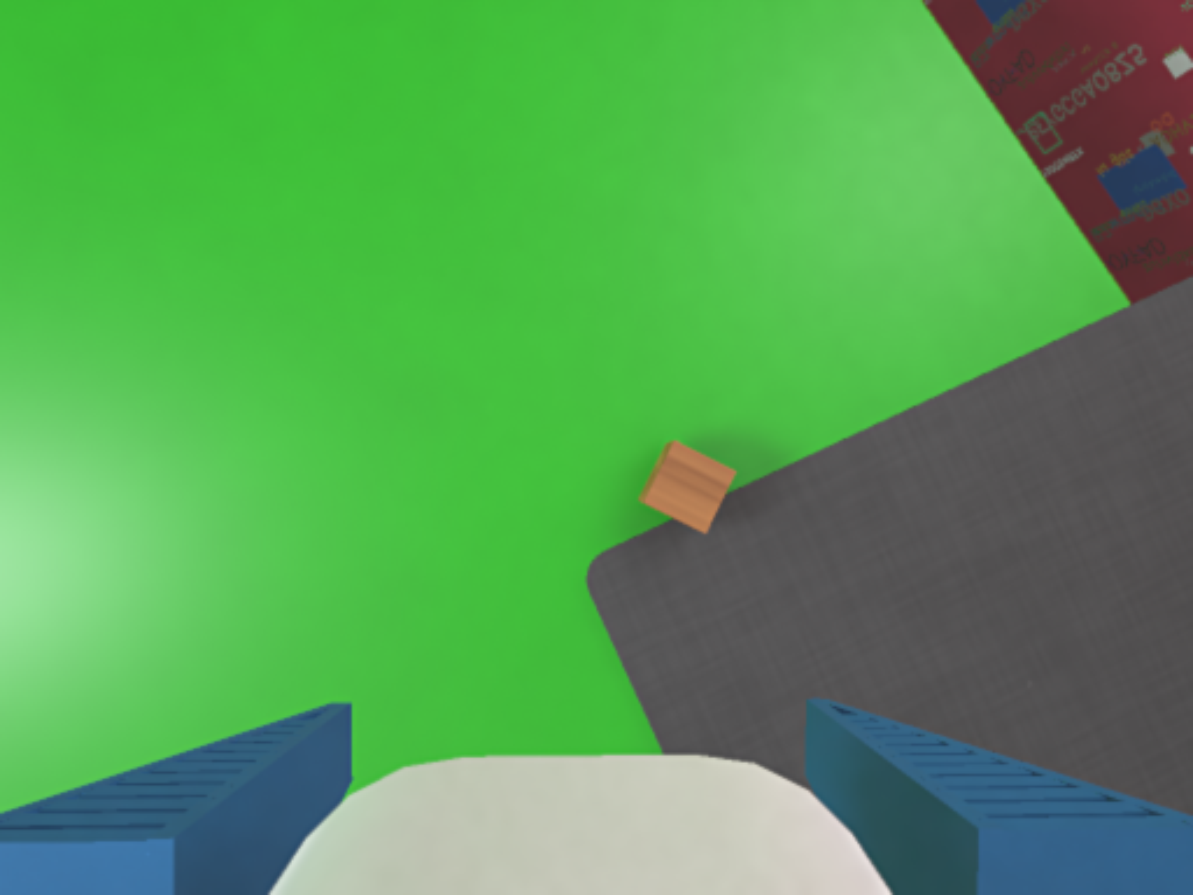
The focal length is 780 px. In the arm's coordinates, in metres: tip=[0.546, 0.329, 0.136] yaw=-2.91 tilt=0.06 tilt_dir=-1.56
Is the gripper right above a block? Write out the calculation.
Block: at (688, 485)
Spot straight below the gripper: (573, 593)
Error right in the picture ≈ 0.039 m
Error up in the picture ≈ 0.041 m
Picture right, in the arm's axes = (cos(yaw), sin(yaw)) = (cos(-2.91), sin(-2.91)) = (-0.973, -0.230)
Picture up, in the arm's axes = (-sin(yaw), cos(yaw)) = (0.230, -0.973)
Move = error right × picture right + error up × picture up = 0.039 × (-0.973, -0.230) + 0.041 × (0.230, -0.973) = (-0.029, -0.049) m
Goal = tip + move = (0.546, 0.329) + (-0.029, -0.049) = (0.517, 0.280) m
Distance to move = √((-0.029)² + (-0.049)²) = 0.057 m
Lined up (within 0.02 m)? 0.057 ≥ 0.02, so no
